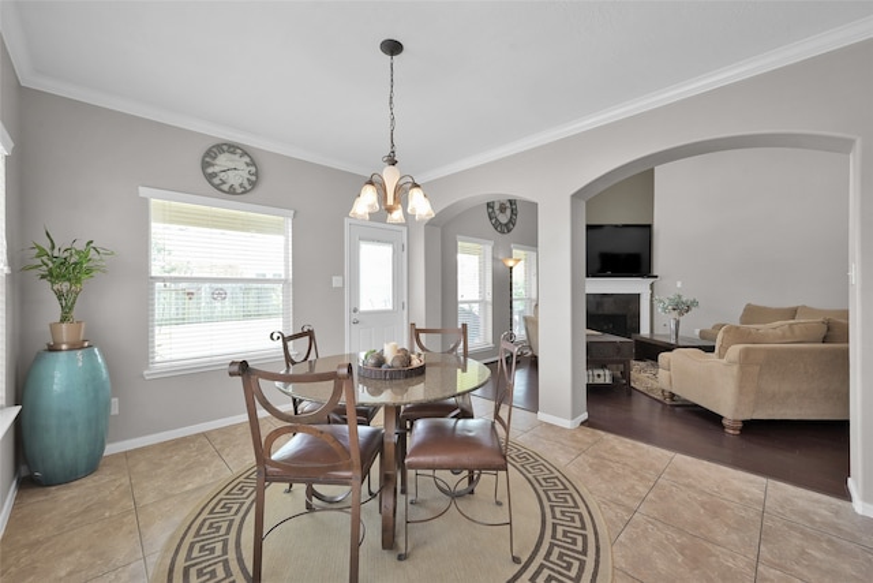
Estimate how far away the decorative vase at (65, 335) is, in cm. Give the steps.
Edges: (50, 335), (84, 335)
True size ≈ 21.5 cm
Size in pixels = 84 - 50 = 34 px
Focal length ≈ 360 px
Distance = focal length * true size / size in pixels = 360 * 21.5 / 34 = 227.6 cm
